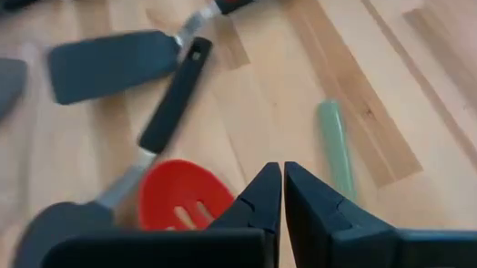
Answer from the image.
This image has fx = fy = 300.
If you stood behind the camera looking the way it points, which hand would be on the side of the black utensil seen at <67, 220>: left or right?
left
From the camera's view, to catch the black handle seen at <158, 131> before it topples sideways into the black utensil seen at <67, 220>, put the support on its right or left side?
left
